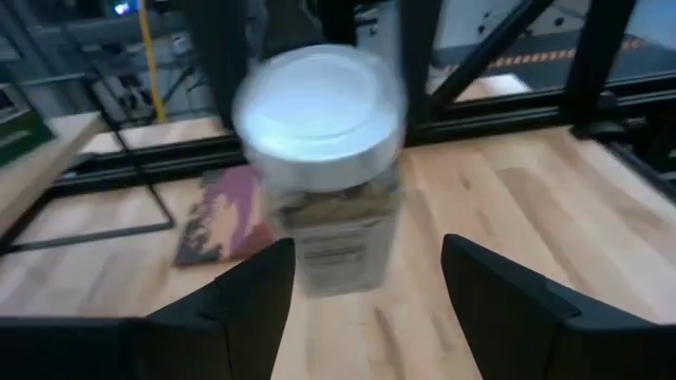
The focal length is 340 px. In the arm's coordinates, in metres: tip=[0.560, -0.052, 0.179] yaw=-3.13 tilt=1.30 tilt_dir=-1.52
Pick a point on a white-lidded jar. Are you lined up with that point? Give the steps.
White-lidded jar: at (320, 103)
Spot straight below the gripper: (372, 253)
Error right in the picture ≈ -0.009 m
Error up in the picture ≈ 0.002 m
Picture right, in the arm's axes = (cos(yaw), sin(yaw)) = (cos(-3.13), sin(-3.13)) = (-1.000, -0.012)
Picture up, in the arm's axes = (-sin(yaw), cos(yaw)) = (0.012, -1.000)
Move = error right × picture right + error up × picture up = -0.009 × (-1.000, -0.012) + 0.002 × (0.012, -1.000) = (0.009, -0.002) m
New position = tip + move = (0.560, -0.052) + (0.009, -0.002) = (0.569, -0.054) m
Distance to move = √(0.009² + (-0.002)²) = 0.009 m
Lined up (within 0.02 m)? 0.009 < 0.02, so yes
